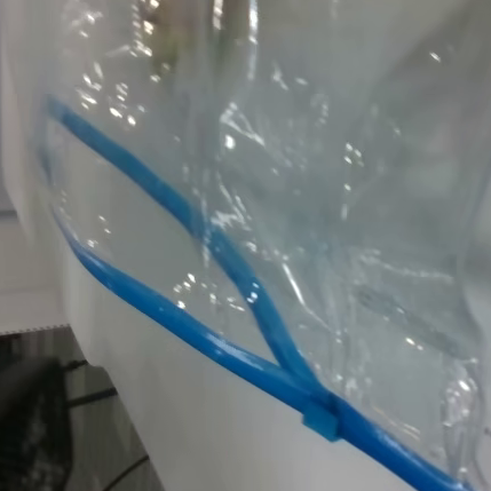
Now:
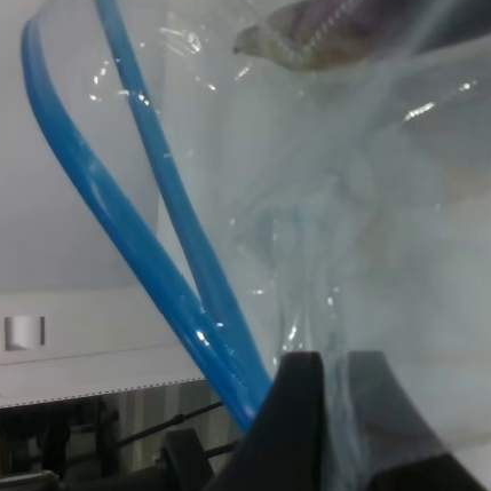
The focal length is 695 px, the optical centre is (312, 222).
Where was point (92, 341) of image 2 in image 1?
out of view
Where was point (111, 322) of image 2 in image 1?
out of view
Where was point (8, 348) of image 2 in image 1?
out of view
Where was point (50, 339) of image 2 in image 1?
out of view
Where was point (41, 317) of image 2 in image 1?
out of view
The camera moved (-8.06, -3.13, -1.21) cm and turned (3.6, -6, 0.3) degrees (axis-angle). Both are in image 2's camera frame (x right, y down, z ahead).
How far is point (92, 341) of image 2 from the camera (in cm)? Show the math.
Same point in image 1: out of view, so can't triangulate
Estimated depth ≈ 134.9 cm
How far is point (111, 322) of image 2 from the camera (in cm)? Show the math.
Same point in image 1: out of view, so can't triangulate
Estimated depth ≈ 133.7 cm
